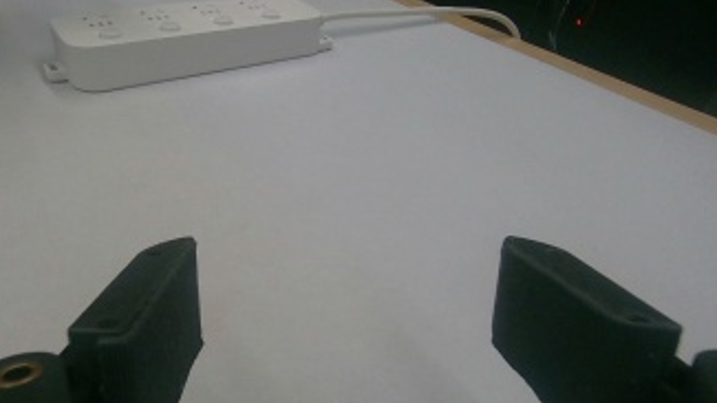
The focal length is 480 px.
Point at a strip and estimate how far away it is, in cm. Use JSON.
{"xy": [184, 34], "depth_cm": 33.3}
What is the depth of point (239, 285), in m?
0.205
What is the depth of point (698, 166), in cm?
32.0
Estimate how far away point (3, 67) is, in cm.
33.7
